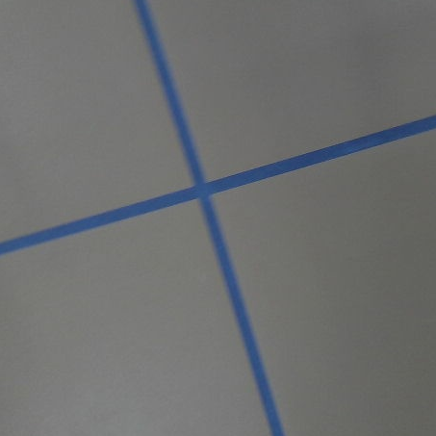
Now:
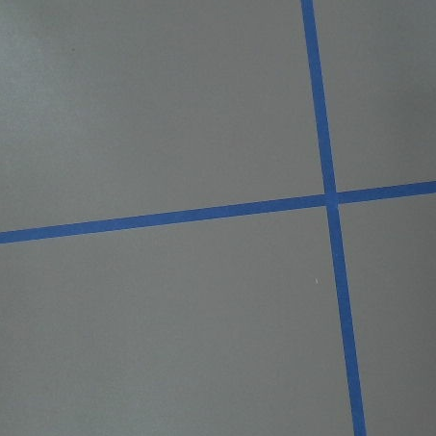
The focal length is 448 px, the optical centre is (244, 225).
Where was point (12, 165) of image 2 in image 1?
out of view
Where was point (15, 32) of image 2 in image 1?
out of view
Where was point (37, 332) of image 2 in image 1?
out of view
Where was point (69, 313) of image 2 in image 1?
[9, 305]
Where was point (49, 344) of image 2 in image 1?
out of view
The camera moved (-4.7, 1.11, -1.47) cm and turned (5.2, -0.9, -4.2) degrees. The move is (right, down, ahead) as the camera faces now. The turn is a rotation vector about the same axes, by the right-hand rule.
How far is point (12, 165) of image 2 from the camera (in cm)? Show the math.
In image 1: out of view, so can't triangulate
Depth by eye ≈ 40.0 cm
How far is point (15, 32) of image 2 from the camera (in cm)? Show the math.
In image 1: out of view, so can't triangulate
Depth by eye ≈ 40.4 cm
